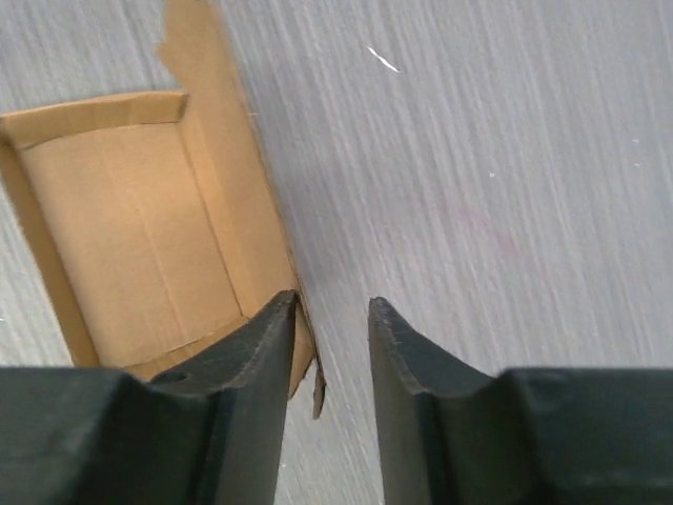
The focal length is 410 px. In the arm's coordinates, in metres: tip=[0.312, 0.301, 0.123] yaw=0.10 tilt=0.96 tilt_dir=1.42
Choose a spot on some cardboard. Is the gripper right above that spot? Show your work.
Cardboard: pixel (141, 194)
Where the gripper would land: (273, 288)
Offset right in the image ≈ -0.074 m
Offset up in the image ≈ 0.052 m
Image right, in the arm's axes = (cos(yaw), sin(yaw)) = (cos(0.10), sin(0.10)) = (0.995, 0.100)
Image up, in the arm's axes = (-sin(yaw), cos(yaw)) = (-0.100, 0.995)
Move = offset right * image right + offset up * image up = -0.074 * (0.995, 0.100) + 0.052 * (-0.100, 0.995) = (-0.079, 0.044) m
New position = tip + move = (0.312, 0.301) + (-0.079, 0.044) = (0.233, 0.345) m
Length of the move = sqrt((-0.079)^2 + 0.044^2) = 0.090 m
Lined up (within 0.02 m)? 0.090 >= 0.02, so no
